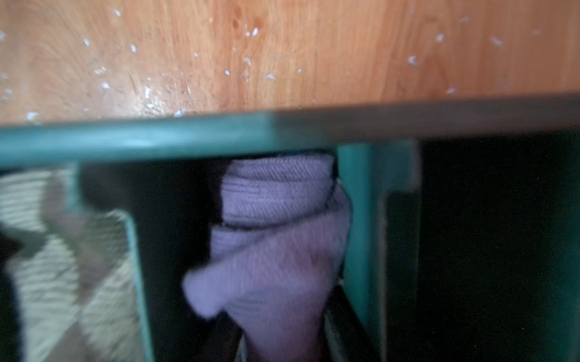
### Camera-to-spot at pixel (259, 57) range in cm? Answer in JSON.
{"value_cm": 10.7}

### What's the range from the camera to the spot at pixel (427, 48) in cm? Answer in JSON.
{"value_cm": 10.9}

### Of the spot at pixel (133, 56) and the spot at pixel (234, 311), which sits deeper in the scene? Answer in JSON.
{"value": "spot at pixel (133, 56)"}

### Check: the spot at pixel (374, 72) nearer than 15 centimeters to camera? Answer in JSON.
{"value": true}

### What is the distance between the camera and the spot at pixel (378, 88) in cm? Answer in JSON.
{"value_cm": 11.2}

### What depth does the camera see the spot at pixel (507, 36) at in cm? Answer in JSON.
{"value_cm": 11.0}

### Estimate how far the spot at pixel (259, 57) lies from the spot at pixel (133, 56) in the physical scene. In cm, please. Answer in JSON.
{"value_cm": 6.4}

